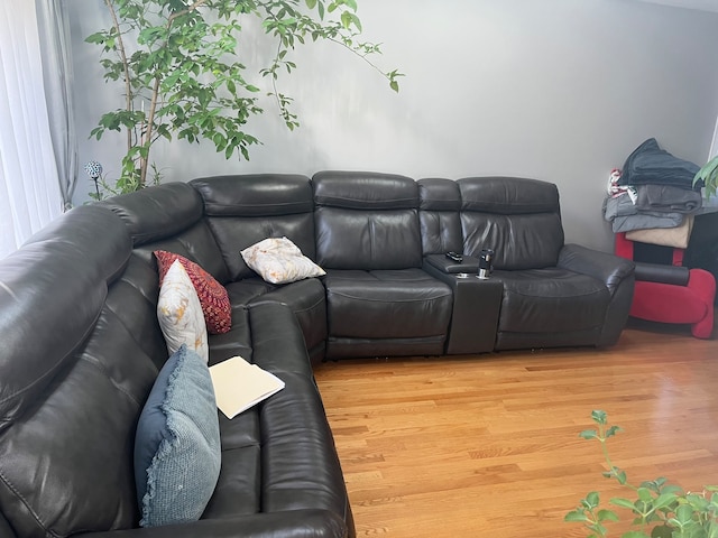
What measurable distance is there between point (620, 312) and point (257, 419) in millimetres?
2513

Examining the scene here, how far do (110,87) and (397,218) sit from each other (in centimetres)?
200

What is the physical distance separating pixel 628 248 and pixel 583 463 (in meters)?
2.27

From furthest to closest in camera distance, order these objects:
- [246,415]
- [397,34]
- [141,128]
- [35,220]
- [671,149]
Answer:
[671,149], [397,34], [141,128], [35,220], [246,415]

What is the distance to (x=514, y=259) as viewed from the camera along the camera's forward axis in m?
3.38

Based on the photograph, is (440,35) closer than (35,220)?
No

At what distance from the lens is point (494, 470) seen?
1.97 m

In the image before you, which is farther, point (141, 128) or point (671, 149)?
point (671, 149)

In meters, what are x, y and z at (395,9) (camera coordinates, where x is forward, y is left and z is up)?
(3.19, -0.25, 1.77)

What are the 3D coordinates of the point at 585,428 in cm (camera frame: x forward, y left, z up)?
(225, -109, -77)

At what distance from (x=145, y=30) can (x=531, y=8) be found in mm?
2654

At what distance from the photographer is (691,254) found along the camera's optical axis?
3773 mm

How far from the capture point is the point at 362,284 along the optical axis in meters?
2.71

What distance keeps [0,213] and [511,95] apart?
3.28 meters

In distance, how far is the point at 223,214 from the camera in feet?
9.57

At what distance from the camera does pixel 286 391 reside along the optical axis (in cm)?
163

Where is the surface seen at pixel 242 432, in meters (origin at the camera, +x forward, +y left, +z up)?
(1.45, 0.36, -0.51)

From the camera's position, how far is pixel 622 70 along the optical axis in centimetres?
369

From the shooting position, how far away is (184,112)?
2.57m

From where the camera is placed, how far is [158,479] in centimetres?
100

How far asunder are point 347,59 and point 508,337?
2.16 metres

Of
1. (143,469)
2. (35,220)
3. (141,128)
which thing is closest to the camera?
(143,469)

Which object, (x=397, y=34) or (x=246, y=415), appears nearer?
(x=246, y=415)
